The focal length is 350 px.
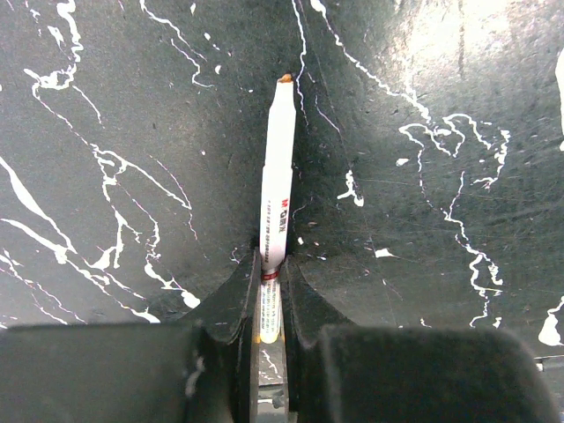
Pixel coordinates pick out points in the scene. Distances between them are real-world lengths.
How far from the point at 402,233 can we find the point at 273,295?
5.6 cm

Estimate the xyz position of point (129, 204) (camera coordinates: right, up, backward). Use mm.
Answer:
(-59, 4, -139)

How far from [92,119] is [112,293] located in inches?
3.89

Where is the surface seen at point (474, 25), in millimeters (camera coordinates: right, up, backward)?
(52, 49, -89)

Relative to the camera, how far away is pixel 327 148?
115 mm

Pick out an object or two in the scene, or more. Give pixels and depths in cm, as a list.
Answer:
- thin white pen (278,167): 11.4 cm

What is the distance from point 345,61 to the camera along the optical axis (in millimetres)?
98

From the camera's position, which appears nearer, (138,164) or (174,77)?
(174,77)

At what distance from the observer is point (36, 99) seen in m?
0.114

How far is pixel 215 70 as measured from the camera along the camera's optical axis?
4.05 inches

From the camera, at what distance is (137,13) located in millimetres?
95

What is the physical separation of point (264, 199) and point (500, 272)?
103mm

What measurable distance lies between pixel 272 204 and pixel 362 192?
0.033 metres

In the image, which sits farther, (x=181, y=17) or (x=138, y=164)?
(x=138, y=164)

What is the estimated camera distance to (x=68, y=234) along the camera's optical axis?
0.154m

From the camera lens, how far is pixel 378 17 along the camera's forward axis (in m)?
0.090

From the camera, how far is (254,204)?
133 mm
